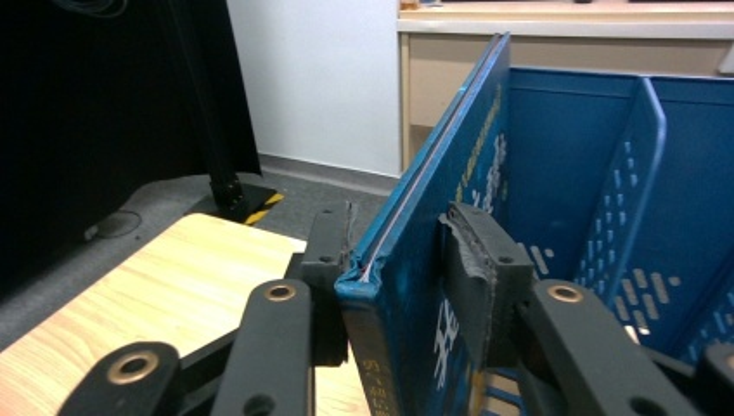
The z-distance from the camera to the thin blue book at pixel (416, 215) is 8.3cm.
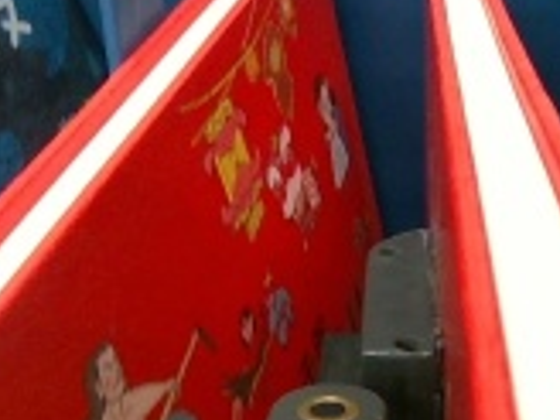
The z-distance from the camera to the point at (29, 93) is 20.3cm.
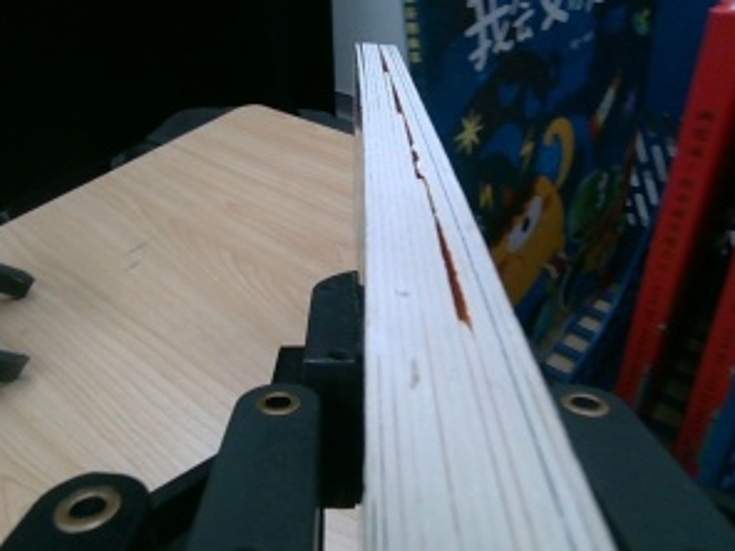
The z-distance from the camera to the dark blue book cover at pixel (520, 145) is 25.3cm.
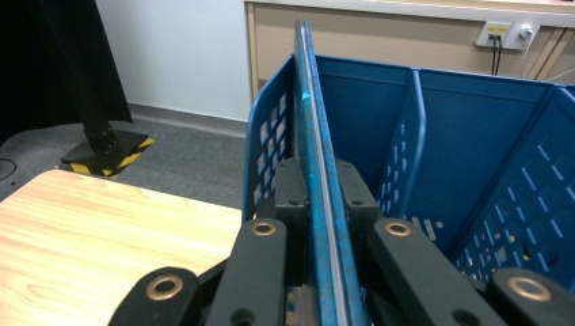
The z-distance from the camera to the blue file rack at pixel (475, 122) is 20.1cm.
